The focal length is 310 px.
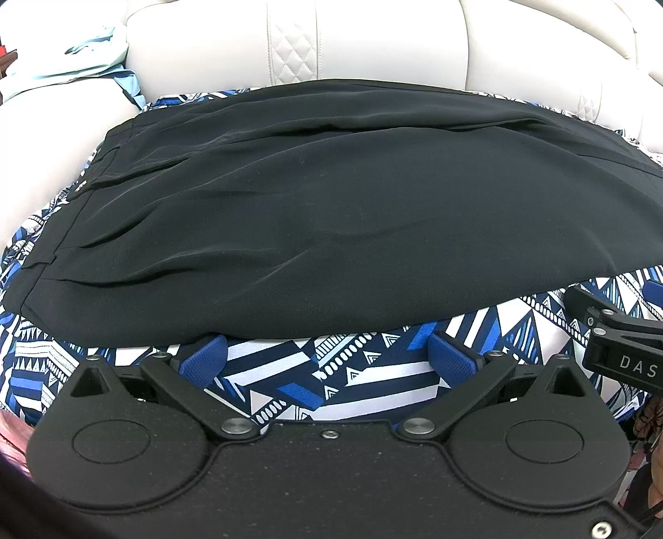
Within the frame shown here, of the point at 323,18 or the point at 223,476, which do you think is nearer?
the point at 223,476

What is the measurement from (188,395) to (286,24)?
48.6cm

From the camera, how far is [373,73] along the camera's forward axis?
0.410 metres

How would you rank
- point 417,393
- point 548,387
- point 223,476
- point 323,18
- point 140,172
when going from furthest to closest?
point 323,18 > point 140,172 > point 417,393 > point 548,387 > point 223,476

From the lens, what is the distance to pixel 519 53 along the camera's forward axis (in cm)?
37.2

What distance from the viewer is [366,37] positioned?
376mm

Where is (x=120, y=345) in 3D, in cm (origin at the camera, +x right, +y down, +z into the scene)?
(-13.2, 5.2, 15.6)

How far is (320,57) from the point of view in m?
0.390

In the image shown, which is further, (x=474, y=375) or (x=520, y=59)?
(x=520, y=59)

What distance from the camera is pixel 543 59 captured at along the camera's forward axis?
0.364 meters

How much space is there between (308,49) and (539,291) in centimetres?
43.5

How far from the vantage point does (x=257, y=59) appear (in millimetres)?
385

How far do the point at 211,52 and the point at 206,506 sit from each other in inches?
20.71

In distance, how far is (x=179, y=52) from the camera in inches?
14.54

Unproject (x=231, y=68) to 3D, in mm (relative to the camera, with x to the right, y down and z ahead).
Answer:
(-152, -300, 391)

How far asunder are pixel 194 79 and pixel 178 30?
0.102 meters

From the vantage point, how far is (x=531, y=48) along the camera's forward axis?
1.180 ft

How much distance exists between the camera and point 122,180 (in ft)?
0.767

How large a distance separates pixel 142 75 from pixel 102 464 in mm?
575

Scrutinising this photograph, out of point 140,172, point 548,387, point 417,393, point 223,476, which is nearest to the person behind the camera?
point 223,476

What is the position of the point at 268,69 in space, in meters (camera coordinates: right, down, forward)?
(-0.094, -0.292, 0.396)

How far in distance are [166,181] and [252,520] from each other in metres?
0.238

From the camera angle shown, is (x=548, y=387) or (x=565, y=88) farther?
(x=565, y=88)
